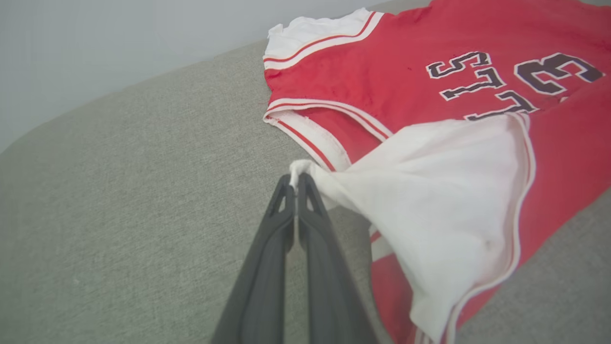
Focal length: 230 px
Is it pixel (398,311) or pixel (359,265) that's closer to the camera?
Answer: pixel (398,311)
Is it pixel (332,161) or pixel (375,15) that's closer to the camera?
Answer: pixel (332,161)
Is it pixel (187,94) or pixel (47,231) that's closer to the camera?
Answer: pixel (47,231)
Roughly how far is pixel (375,15) from pixel (398,311) in the actual scene? A rough figure will do.
Answer: approximately 32 centimetres
What's the straight distance from pixel (359,265) over to pixel (47,231)? A rough figure will do.
Answer: approximately 25 centimetres
Where along the depth axis is pixel (228,38), counting from the camera? A rough figure will do.
Answer: approximately 46 centimetres
Q: distance between pixel (332,161) and pixel (228,38)? A rough figure will do.
Answer: approximately 41 centimetres
